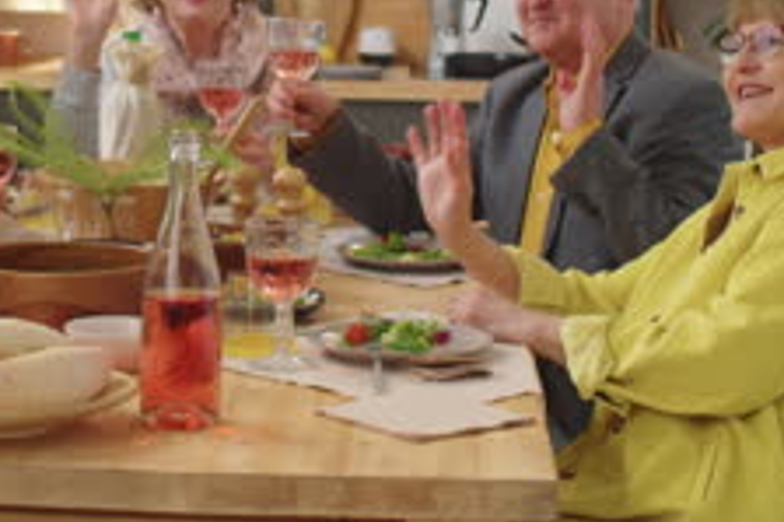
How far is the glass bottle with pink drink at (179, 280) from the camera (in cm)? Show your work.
Opposite edges: (193, 133), (176, 430)
True size ~ 28.8 cm
Apparent size = sqrt((193 - 176)**2 + (430 - 133)**2) = 297 px
Focal length ~ 2060 px
Distance from the camera = focal length * true size / apparent size = 2060 * 28.8 / 297 = 199.8 cm
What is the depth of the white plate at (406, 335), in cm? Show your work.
Opposite edges: (319, 341), (490, 337)
True size ~ 18.9 cm
Apparent size = sqrt((490 - 319)**2 + (341 - 337)**2) = 171 px
Distance from the camera = focal length * true size / apparent size = 2060 * 18.9 / 171 = 227.7 cm
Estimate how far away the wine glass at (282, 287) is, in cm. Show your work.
Opposite edges: (280, 216), (280, 368)
True size ~ 16.4 cm
Apparent size = 368 - 216 = 152 px
Distance from the camera = focal length * true size / apparent size = 2060 * 16.4 / 152 = 222.3 cm
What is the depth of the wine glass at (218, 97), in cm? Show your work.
Opposite edges: (220, 66), (220, 127)
True size ~ 10.0 cm
Apparent size = 127 - 66 = 61 px
Distance from the camera = focal length * true size / apparent size = 2060 * 10.0 / 61 = 337.7 cm
